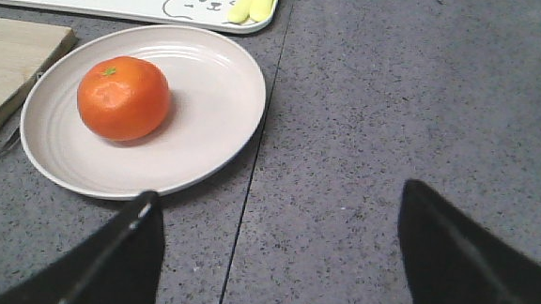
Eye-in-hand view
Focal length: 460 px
**Of the plate at pixel [215, 78] and the fork at pixel [260, 7], which is nearer to your fingertips? Return JSON.**
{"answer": "plate"}

